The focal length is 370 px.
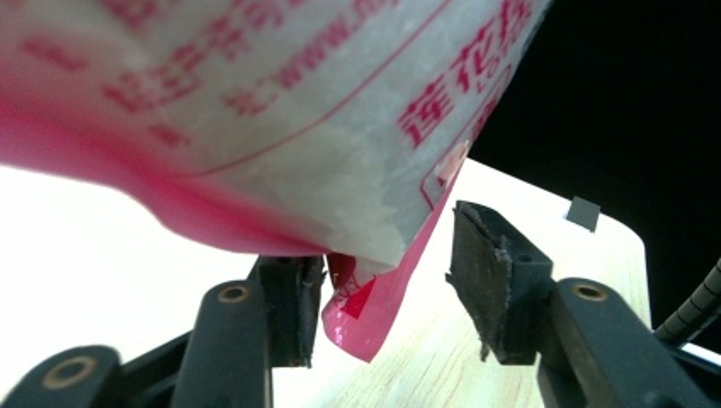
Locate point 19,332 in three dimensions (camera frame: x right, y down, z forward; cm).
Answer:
(-11.8, 4.4, 12.7)

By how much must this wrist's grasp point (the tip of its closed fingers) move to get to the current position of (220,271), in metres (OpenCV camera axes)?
(-0.072, 0.022, 0.050)

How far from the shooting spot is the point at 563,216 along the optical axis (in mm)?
250

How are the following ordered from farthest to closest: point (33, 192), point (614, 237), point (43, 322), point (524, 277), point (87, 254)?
point (614, 237) > point (33, 192) > point (87, 254) > point (43, 322) > point (524, 277)

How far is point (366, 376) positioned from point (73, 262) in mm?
130

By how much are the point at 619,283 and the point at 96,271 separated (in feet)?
0.847

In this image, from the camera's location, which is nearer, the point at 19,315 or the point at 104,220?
the point at 19,315

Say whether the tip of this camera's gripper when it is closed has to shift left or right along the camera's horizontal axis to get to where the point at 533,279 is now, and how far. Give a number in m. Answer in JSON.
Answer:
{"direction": "right", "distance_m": 0.024}

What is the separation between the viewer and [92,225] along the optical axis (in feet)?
0.565

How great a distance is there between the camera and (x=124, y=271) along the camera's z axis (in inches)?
6.09

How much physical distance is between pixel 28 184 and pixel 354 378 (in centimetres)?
19.1

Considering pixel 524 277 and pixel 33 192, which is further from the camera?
pixel 33 192

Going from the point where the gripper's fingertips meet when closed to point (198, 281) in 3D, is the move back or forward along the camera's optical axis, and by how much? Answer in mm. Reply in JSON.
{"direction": "forward", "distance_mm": 43}

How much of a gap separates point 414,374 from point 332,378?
3.1 cm

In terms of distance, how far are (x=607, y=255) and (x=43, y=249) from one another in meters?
0.293

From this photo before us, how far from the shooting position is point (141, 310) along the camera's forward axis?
0.141 m

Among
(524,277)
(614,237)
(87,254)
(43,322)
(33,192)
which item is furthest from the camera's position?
(614,237)

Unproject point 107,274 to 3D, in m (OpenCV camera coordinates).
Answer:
(-0.105, 0.029, 0.152)

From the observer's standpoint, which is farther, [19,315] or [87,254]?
[87,254]

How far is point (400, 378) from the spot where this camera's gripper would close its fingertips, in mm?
63

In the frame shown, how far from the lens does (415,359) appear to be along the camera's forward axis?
0.475ft

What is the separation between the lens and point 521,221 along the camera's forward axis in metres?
0.237

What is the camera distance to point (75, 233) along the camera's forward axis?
0.167 metres

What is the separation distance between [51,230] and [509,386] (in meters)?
0.207

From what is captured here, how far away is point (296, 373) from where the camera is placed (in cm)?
13.3

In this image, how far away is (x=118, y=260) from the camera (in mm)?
158

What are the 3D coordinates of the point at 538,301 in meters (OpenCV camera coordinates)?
(0.035, 0.019, 0.073)
